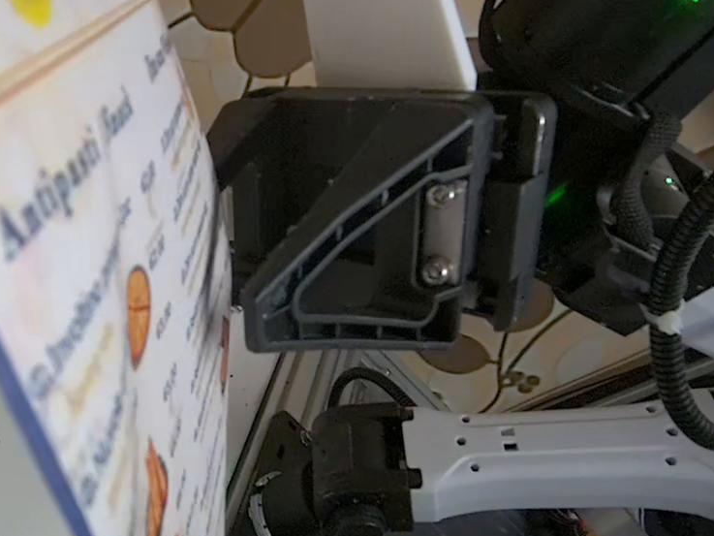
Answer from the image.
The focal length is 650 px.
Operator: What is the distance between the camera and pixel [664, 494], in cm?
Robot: 50 centimetres.
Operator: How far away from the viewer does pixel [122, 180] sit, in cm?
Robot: 9 centimetres.
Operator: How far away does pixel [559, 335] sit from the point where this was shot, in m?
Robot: 0.82 metres.
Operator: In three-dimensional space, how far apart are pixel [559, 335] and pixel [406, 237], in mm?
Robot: 650 millimetres.
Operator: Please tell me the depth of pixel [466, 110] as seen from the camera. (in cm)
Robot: 20 centimetres.
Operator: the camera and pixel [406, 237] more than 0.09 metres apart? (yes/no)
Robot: Yes.
